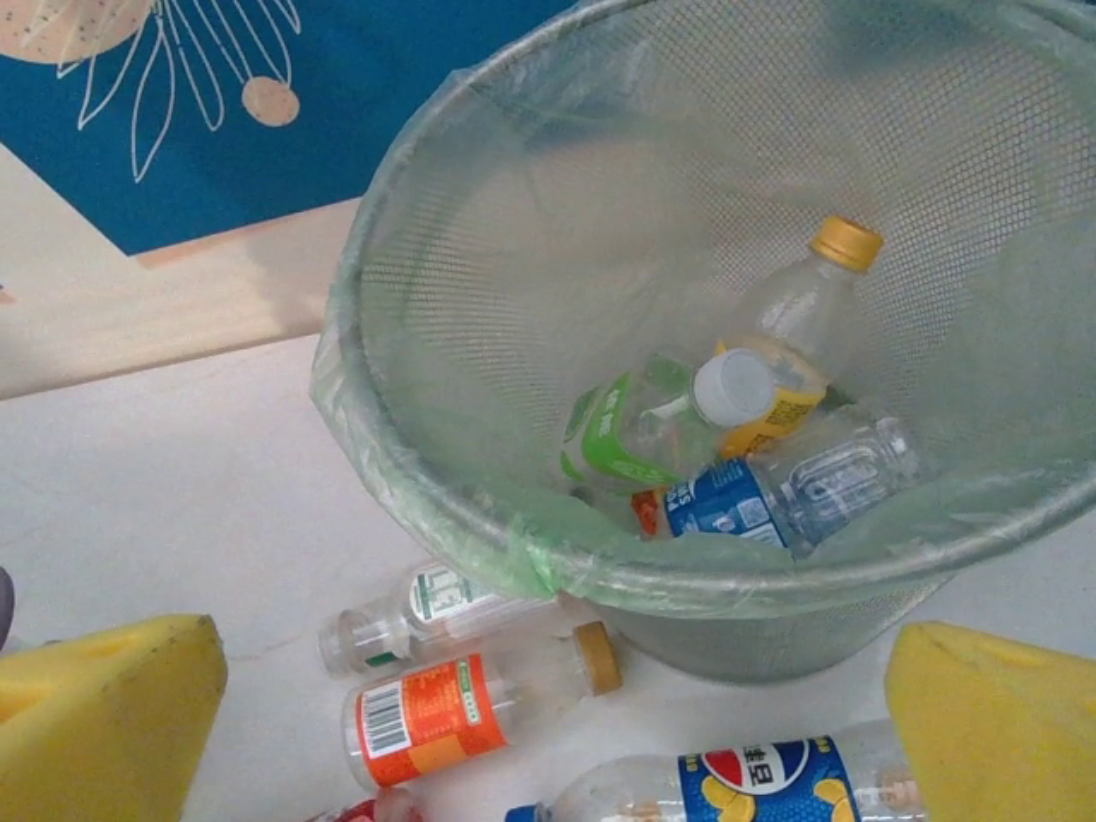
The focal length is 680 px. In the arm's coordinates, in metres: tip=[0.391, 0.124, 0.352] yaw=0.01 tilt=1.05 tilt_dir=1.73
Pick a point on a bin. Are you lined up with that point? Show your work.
Bin: pixel (428, 495)
Going straight down, the gripper lands at: (689, 783)
Gap right in the image ≈ -0.047 m
Gap up in the image ≈ 0.053 m
Image right, in the arm's axes = (cos(yaw), sin(yaw)) = (cos(0.01), sin(0.01)) = (1.000, 0.010)
Image up, in the arm's axes = (-sin(yaw), cos(yaw)) = (-0.010, 1.000)
Move = gap right × image right + gap up × image up = -0.047 × (1.000, 0.010) + 0.053 × (-0.010, 1.000) = (-0.048, 0.053) m
Target = tip + move = (0.391, 0.124) + (-0.048, 0.053) = (0.343, 0.177) m
Distance to move = √((-0.048)² + 0.053²) = 0.072 m
Lined up (within 0.02 m)? 0.072 ≥ 0.02, so no
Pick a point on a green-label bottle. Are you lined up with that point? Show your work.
Green-label bottle: pixel (625, 428)
Going straight down, the gripper lands at: (689, 783)
Gap right in the image ≈ -0.010 m
Gap up in the image ≈ 0.153 m
Image right, in the arm's axes = (cos(yaw), sin(yaw)) = (cos(0.01), sin(0.01)) = (1.000, 0.010)
Image up, in the arm's axes = (-sin(yaw), cos(yaw)) = (-0.010, 1.000)
Move = gap right × image right + gap up × image up = -0.010 × (1.000, 0.010) + 0.153 × (-0.010, 1.000) = (-0.012, 0.153) m
Target = tip + move = (0.391, 0.124) + (-0.012, 0.153) = (0.379, 0.277) m
Distance to move = √((-0.012)² + 0.153²) = 0.153 m
Lined up (within 0.02 m)? 0.153 ≥ 0.02, so no
